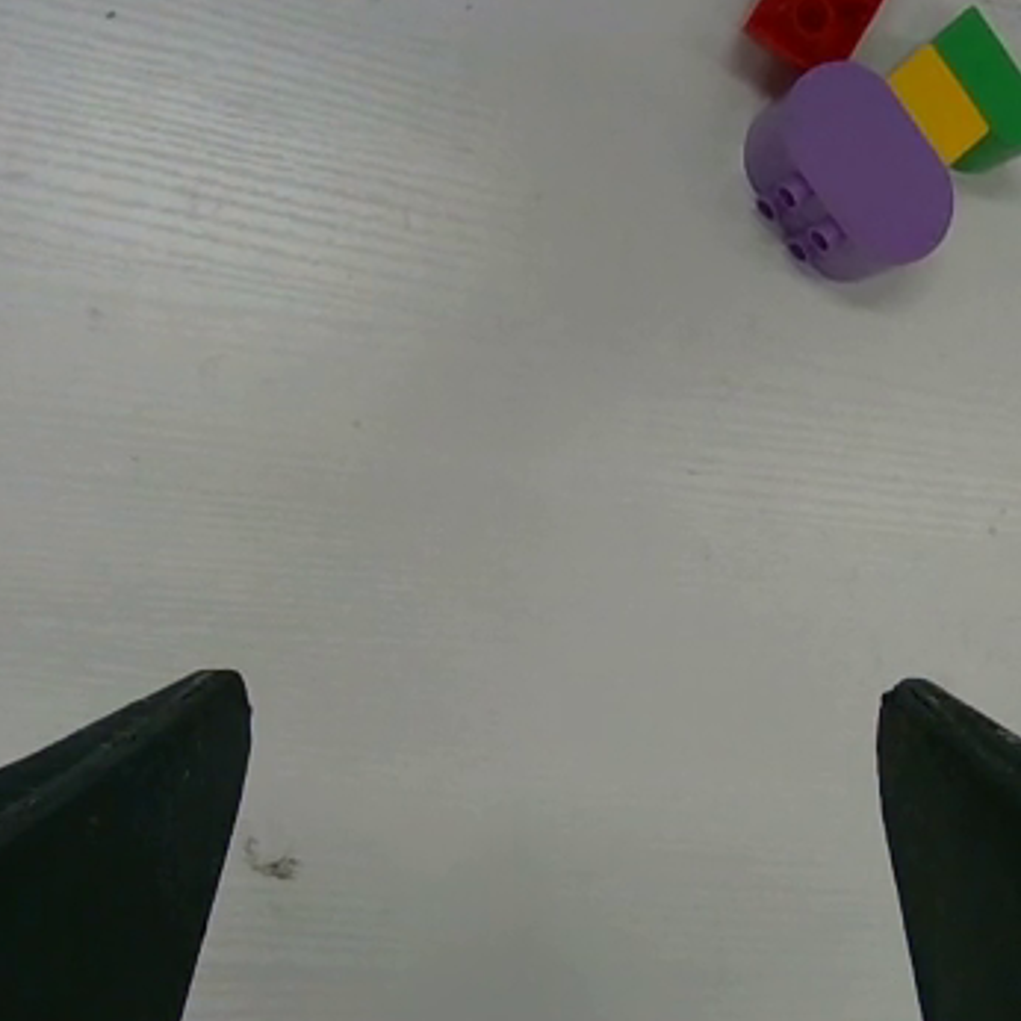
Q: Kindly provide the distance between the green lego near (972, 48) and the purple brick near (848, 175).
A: approximately 5.6 cm
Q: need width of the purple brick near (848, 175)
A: approximately 4.9 cm
